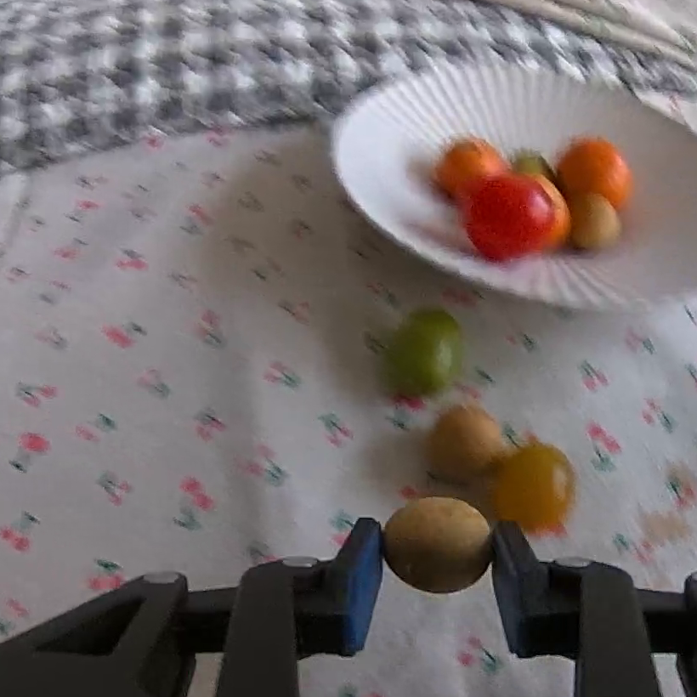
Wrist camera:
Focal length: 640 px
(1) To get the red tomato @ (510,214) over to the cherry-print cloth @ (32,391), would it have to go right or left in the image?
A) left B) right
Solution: A)
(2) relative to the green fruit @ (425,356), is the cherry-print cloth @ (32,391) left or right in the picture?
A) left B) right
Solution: A)
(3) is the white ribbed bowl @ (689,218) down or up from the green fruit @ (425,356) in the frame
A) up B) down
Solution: A)
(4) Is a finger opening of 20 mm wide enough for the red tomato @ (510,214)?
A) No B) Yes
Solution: A)
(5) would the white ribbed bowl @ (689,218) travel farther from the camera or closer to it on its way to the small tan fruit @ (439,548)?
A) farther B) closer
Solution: B)
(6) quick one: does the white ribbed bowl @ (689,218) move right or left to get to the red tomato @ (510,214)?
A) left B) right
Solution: A)
